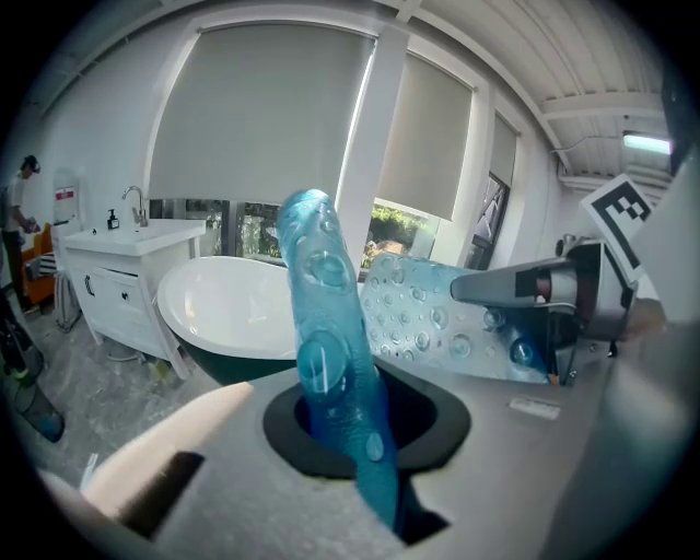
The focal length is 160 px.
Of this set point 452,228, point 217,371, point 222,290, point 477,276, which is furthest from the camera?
point 452,228

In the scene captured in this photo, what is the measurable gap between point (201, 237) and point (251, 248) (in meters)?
0.453

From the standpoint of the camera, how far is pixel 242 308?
0.819 m

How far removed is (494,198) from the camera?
1506mm

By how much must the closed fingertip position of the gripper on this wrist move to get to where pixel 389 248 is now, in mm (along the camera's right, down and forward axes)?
(326, -330, 1374)

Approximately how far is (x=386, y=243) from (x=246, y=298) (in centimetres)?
118.0

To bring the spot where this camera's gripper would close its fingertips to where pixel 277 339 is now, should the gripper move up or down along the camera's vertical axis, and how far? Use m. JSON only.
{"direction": "down", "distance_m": 0.318}

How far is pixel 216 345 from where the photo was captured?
12.76 inches

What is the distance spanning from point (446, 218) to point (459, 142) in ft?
2.268

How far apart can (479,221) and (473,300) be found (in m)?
2.304

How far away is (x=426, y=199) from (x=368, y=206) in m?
0.556

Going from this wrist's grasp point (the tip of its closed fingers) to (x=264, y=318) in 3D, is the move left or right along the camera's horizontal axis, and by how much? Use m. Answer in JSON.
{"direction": "left", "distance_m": 0.548}

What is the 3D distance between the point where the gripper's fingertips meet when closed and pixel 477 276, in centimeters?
10.8

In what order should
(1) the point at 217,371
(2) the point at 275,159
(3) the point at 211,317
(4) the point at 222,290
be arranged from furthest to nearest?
(2) the point at 275,159 → (4) the point at 222,290 → (3) the point at 211,317 → (1) the point at 217,371

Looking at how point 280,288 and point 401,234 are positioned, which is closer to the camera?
point 280,288

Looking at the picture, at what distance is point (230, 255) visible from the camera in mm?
1082

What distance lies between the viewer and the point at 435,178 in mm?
1120

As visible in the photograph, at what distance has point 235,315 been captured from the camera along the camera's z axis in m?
0.780

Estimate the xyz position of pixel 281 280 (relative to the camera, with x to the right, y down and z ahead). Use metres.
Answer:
(-0.435, 0.011, 0.949)

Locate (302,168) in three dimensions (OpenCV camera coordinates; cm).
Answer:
(-33.0, -71.1, 92.6)

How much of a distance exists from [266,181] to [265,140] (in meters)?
0.274

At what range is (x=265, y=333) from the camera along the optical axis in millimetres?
886

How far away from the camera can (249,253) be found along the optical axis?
1.317 m

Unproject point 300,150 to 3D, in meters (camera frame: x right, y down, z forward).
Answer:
(-0.342, -0.826, 0.874)

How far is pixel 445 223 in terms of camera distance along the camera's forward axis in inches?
53.63

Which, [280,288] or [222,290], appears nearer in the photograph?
[222,290]

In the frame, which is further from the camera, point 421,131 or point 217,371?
point 421,131
